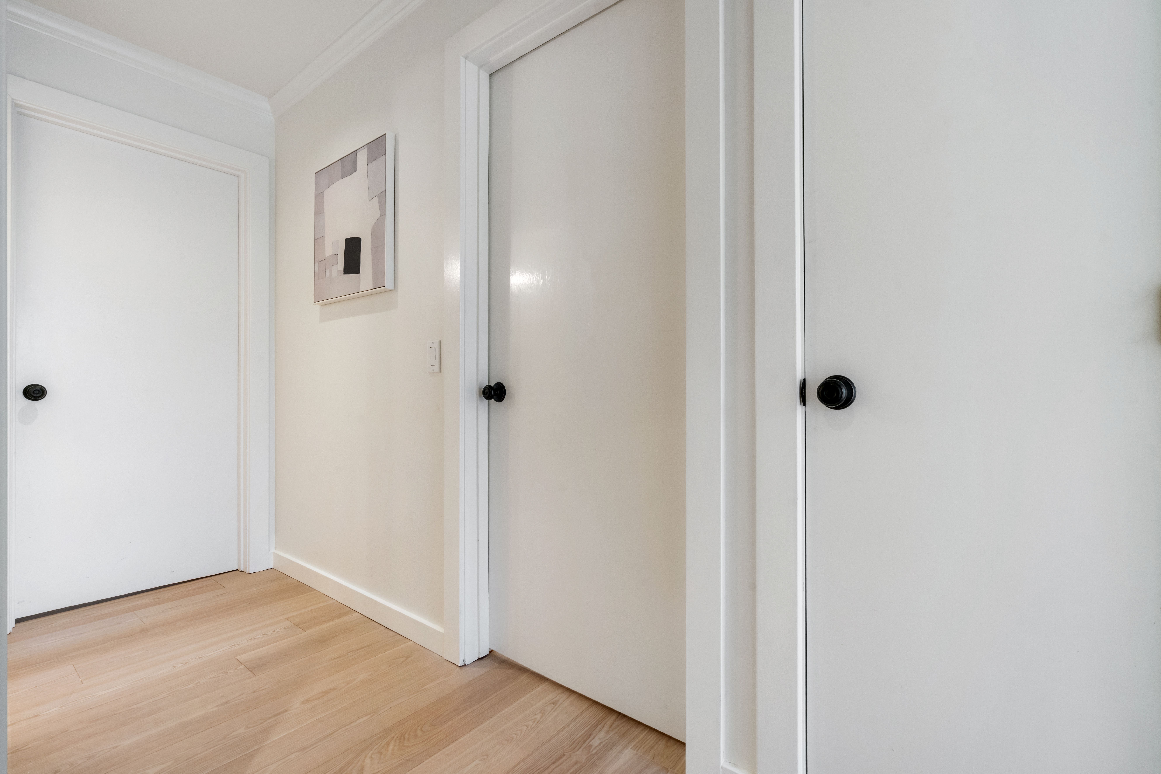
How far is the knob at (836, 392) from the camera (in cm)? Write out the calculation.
Edges: (816, 392), (855, 392)
Actual span ≈ 7.7 cm
Span in pixels = 855 - 816 = 39 px
Focal length ≈ 520 px
Distance from the camera = focal length × actual span / span in pixels = 520 × 7.7 / 39 = 102.7 cm
